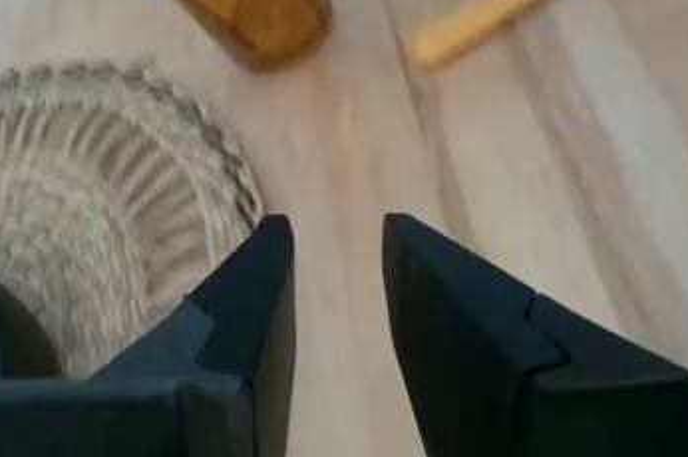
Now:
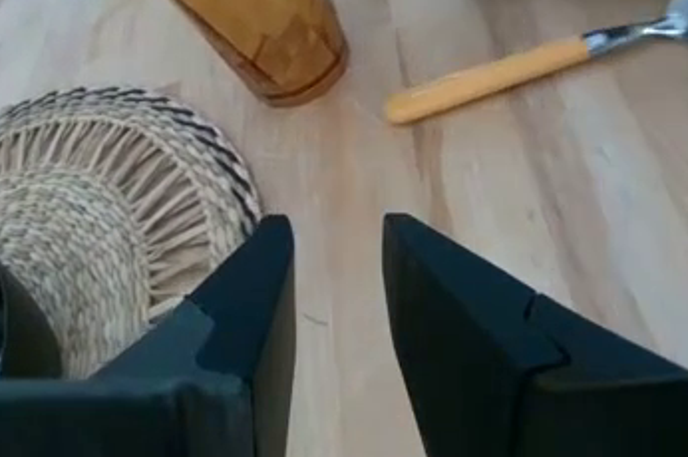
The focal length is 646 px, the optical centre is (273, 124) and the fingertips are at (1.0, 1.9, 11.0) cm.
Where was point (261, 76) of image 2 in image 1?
[242, 42]
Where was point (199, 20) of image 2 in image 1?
out of view
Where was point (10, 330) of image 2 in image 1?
[1, 333]
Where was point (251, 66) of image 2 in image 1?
[231, 32]
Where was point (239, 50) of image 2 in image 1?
[217, 15]
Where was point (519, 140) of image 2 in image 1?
[523, 88]
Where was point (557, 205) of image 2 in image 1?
[572, 160]
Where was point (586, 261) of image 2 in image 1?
[607, 218]
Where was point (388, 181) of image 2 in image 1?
[390, 147]
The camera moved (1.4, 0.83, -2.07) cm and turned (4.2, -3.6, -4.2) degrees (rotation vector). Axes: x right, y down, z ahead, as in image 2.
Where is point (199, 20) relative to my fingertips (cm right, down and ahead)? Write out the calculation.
Match in image 1: out of view, so can't triangulate
Estimated depth ~ 31.5 cm
Right of the camera = (x - centre x) * depth / focal length = (199 - 273) * 31.5 / 646 = -3.6 cm
Down from the camera = (y - centre y) * depth / focal length = (20 - 124) * 31.5 / 646 = -5.1 cm
From the fingertips = (right, down, depth) - fingertips = (-3.6, -5.1, 31.5) - (1.0, 1.9, 11.0) = (-4.6, -7.0, 20.5) cm
Is that point where the fingertips would close? no
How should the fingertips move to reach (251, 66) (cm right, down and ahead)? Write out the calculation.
Match in image 1: (231, 32)
Lens distortion: small
Corrected for the turn = (231, 32) rotated by (-4.2, 3.6, 4.2) degrees = (277, 79)
Shift in x = 277 - 251 = 26 px
Pixels from centre = 277 - 273 = 4 px
Depth = (focal length * move right - pixels from centre * move ahead) / shift = (646 * 1.4 - 4 * (-2.07)) / 26 = (904.4 - (-8.28)) / 26 = 912.68 / 26 = 35.1 cm
Right of the camera = (x - centre x) * depth / focal length = (251 - 273) * 35.1 / 646 = -1.2 cm
Down from the camera = (y - centre y) * depth / focal length = (66 - 124) * 35.1 / 646 = -3.2 cm
From the fingertips = (right, down, depth) - fingertips = (-1.2, -3.2, 35.1) - (1.0, 1.9, 11.0) = (-2.2, -5.1, 24.1) cm
Is that point where the fingertips would close? no
